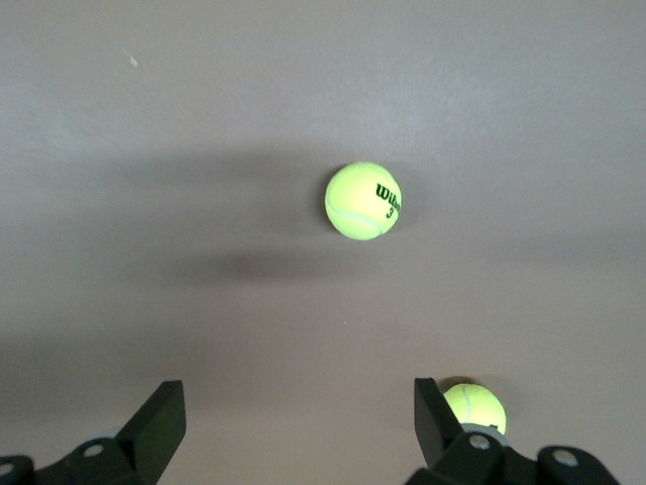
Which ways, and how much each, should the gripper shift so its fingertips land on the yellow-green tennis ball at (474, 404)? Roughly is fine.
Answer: 16 centimetres to the right, 12 centimetres down and 20 centimetres forward in the hand's frame.
